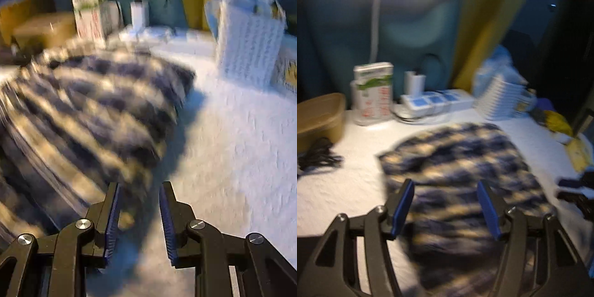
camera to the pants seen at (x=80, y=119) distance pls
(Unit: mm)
About 177 millimetres from the camera.
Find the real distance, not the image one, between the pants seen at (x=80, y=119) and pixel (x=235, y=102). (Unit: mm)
Just about 200 millimetres.
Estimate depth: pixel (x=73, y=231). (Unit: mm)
I'd estimate 73 millimetres.
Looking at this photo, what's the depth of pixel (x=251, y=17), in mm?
Looks like 185 millimetres.
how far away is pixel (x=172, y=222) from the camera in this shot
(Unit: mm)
Close to 84 millimetres.
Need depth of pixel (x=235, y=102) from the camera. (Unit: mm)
The depth is 245 millimetres.
